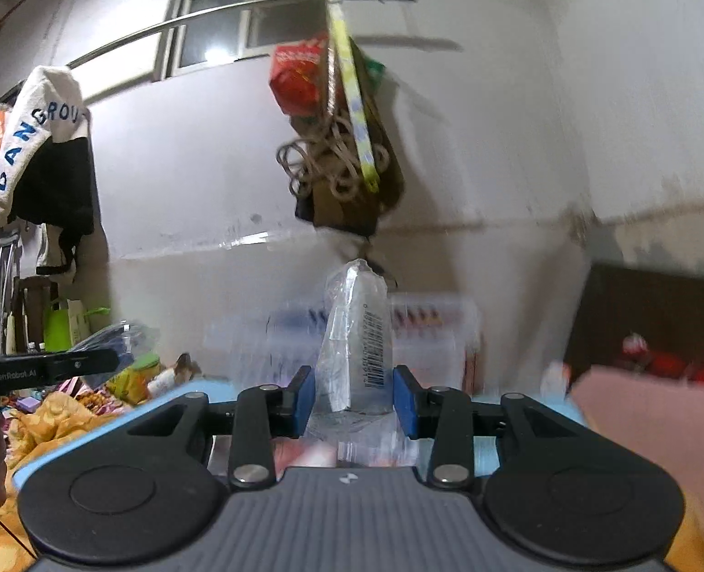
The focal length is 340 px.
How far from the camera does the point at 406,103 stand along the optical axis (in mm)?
1013

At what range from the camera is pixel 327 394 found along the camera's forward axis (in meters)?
0.128

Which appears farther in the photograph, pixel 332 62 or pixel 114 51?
pixel 114 51

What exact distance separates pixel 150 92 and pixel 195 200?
1.732 feet

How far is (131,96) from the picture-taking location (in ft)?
3.247

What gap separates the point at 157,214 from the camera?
1.045 meters

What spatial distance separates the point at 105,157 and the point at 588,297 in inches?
75.13

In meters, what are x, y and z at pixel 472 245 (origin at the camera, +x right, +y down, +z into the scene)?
(0.393, -0.133, 1.061)

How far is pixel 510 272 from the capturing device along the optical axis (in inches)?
42.04

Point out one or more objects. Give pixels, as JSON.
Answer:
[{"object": "tall clear-wrapped pack", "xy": [357, 349]}]

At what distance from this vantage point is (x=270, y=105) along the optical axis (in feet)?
3.328

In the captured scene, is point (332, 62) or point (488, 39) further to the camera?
point (488, 39)

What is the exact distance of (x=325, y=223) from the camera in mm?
853

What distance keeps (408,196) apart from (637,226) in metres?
0.787

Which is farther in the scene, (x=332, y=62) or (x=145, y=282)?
(x=145, y=282)

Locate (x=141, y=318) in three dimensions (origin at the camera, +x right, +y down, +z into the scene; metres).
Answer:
(-0.777, 0.117, 1.077)

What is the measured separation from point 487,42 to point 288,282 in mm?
1169

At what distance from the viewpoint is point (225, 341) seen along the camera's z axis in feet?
1.067
